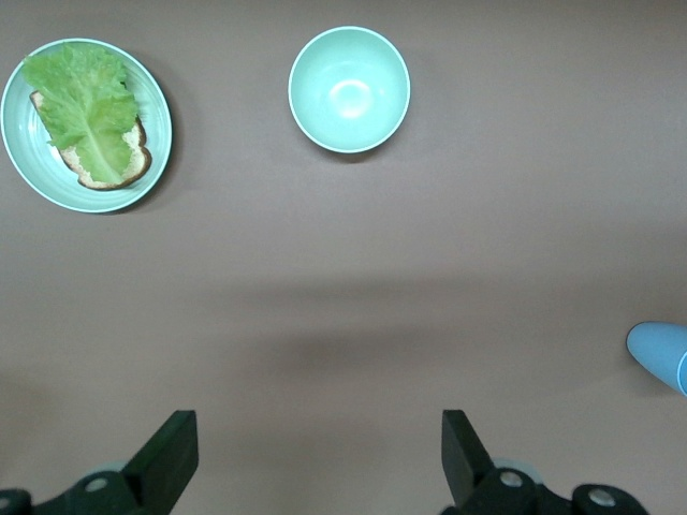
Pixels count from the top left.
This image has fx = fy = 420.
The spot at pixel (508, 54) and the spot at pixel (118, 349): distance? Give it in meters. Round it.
0.63
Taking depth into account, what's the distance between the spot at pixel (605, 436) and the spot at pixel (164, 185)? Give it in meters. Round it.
0.69
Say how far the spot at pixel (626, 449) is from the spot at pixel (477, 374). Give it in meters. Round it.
0.24
